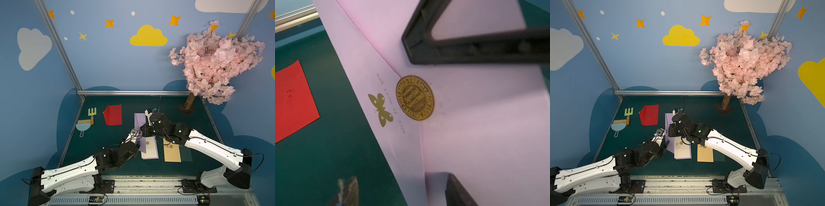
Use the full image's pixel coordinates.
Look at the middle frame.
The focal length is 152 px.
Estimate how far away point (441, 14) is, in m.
0.07
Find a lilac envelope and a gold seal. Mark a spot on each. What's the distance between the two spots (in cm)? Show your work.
Lilac envelope: pixel (481, 120), depth: about 7.4 cm
Gold seal: pixel (415, 98), depth: about 9.3 cm
Gap in the image plane: about 3.2 cm
Depth gap = 9.3 - 7.4 = 1.9 cm
Distance = sqrt(gap in the image plane^2 + depth gap^2) = sqrt(3.2^2 + 1.9^2) = 3.7 cm
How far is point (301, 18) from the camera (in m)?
0.46
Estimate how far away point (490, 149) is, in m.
0.07
